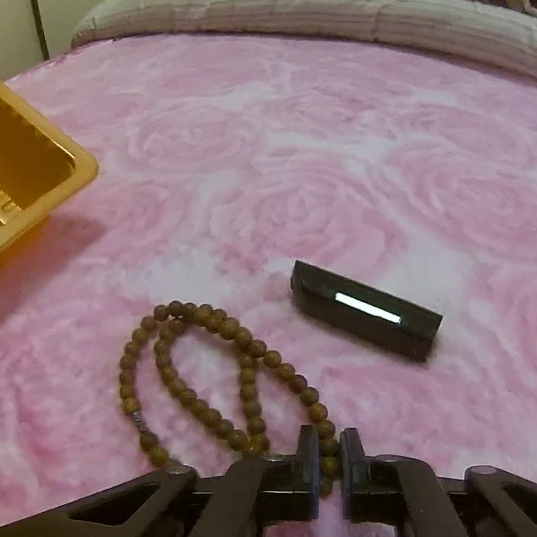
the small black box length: 70 mm
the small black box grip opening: 23 mm
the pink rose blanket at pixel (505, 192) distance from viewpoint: 284 mm
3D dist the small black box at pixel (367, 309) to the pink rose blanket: 171 mm
